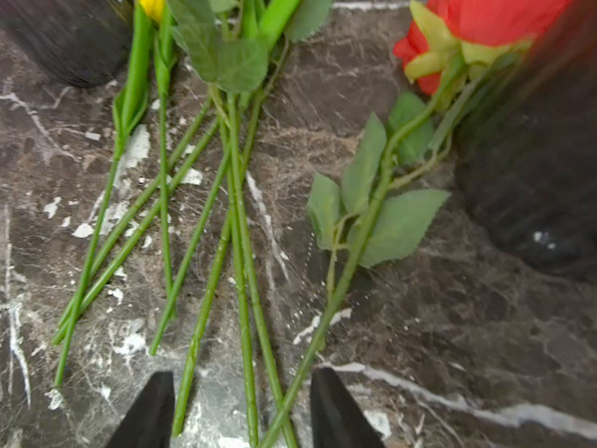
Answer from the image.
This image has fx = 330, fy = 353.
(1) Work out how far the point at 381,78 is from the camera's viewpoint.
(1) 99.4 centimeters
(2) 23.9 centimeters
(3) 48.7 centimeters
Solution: (2) 23.9 centimeters
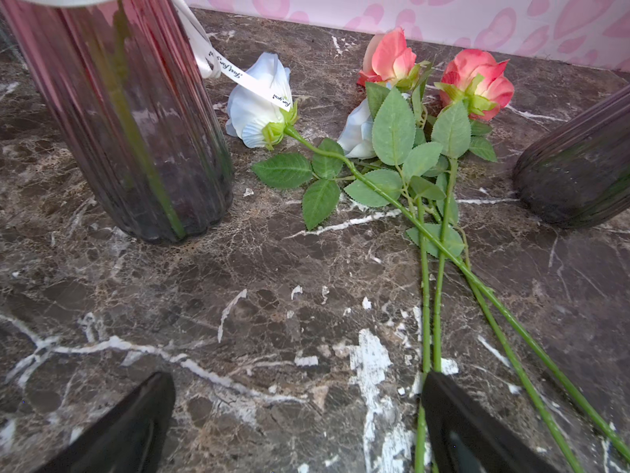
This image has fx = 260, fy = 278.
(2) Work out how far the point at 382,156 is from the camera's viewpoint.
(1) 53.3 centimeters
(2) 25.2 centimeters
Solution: (2) 25.2 centimeters
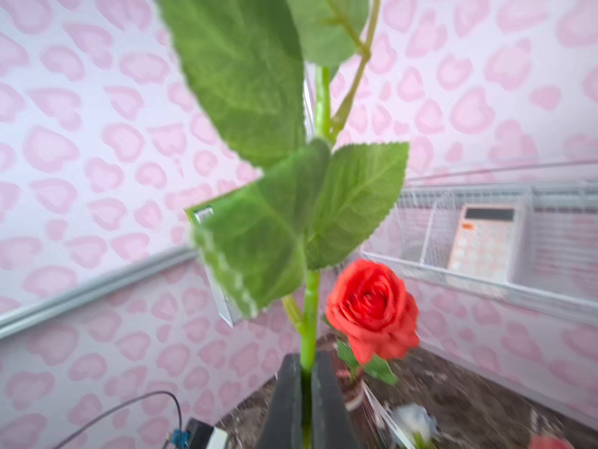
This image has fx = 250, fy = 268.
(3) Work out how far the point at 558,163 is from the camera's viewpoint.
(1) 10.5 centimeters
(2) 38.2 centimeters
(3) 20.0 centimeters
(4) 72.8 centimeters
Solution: (2) 38.2 centimeters
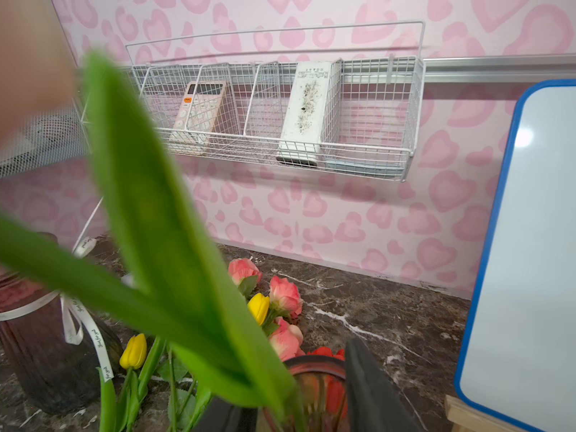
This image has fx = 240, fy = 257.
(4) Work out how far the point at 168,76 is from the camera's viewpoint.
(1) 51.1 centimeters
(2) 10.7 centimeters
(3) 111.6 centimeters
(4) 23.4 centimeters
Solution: (1) 51.1 centimeters
